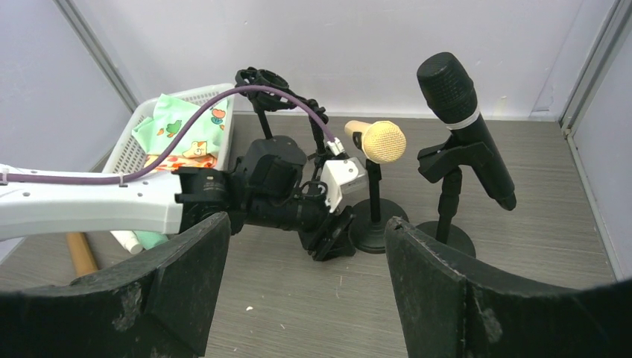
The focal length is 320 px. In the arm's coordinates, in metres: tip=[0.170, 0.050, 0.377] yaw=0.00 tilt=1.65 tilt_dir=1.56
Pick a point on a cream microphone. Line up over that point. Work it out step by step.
Cream microphone: at (382, 139)
Spot straight below the gripper: below the picture
Gap right in the picture ≈ 0.063 m
Gap up in the picture ≈ 0.192 m
Picture right, in the arm's axes = (cos(yaw), sin(yaw)) = (cos(0.00), sin(0.00)) = (1.000, 0.000)
Picture up, in the arm's axes = (-sin(yaw), cos(yaw)) = (0.000, 1.000)
Move = gap right · picture right + gap up · picture up = 0.063 · (1.000, 0.000) + 0.192 · (0.000, 1.000) = (0.063, 0.192) m
Goal = tip + move = (0.170, 0.050) + (0.063, 0.192) = (0.233, 0.242) m
Length of the move = √(0.063² + 0.192²) = 0.202 m
Lined up before the move (within 0.02 m)? 0.202 ≥ 0.02, so no
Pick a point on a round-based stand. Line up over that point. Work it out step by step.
Round-based stand: at (365, 230)
Spot straight below the gripper: below the picture
Gap right in the picture ≈ 0.035 m
Gap up in the picture ≈ 0.235 m
Picture right, in the arm's axes = (cos(yaw), sin(yaw)) = (cos(0.00), sin(0.00)) = (1.000, 0.000)
Picture up, in the arm's axes = (-sin(yaw), cos(yaw)) = (0.000, 1.000)
Move = gap right · picture right + gap up · picture up = 0.035 · (1.000, 0.000) + 0.235 · (0.000, 1.000) = (0.035, 0.235) m
Goal = tip + move = (0.170, 0.050) + (0.035, 0.235) = (0.205, 0.285) m
Length of the move = √(0.035² + 0.235²) = 0.238 m
Lined up before the move (within 0.02 m)? 0.238 ≥ 0.02, so no
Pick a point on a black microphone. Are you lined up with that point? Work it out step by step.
Black microphone: at (446, 85)
Spot straight below the gripper: below the picture
Gap right in the picture ≈ 0.120 m
Gap up in the picture ≈ 0.175 m
Picture right, in the arm's axes = (cos(yaw), sin(yaw)) = (cos(0.00), sin(0.00)) = (1.000, 0.000)
Picture up, in the arm's axes = (-sin(yaw), cos(yaw)) = (0.000, 1.000)
Move = gap right · picture right + gap up · picture up = 0.120 · (1.000, 0.000) + 0.175 · (0.000, 1.000) = (0.120, 0.175) m
Goal = tip + move = (0.170, 0.050) + (0.120, 0.175) = (0.290, 0.225) m
Length of the move = √(0.120² + 0.175²) = 0.212 m
Lined up (within 0.02 m)? 0.212 ≥ 0.02, so no
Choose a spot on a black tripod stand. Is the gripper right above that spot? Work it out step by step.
Black tripod stand: at (440, 158)
Spot straight below the gripper: below the picture
Gap right in the picture ≈ 0.124 m
Gap up in the picture ≈ 0.178 m
Picture right, in the arm's axes = (cos(yaw), sin(yaw)) = (cos(0.00), sin(0.00)) = (1.000, 0.000)
Picture up, in the arm's axes = (-sin(yaw), cos(yaw)) = (0.000, 1.000)
Move = gap right · picture right + gap up · picture up = 0.124 · (1.000, 0.000) + 0.178 · (0.000, 1.000) = (0.124, 0.178) m
Goal = tip + move = (0.170, 0.050) + (0.124, 0.178) = (0.294, 0.228) m
Length of the move = √(0.124² + 0.178²) = 0.217 m
Lined up (within 0.02 m)? 0.217 ≥ 0.02, so no
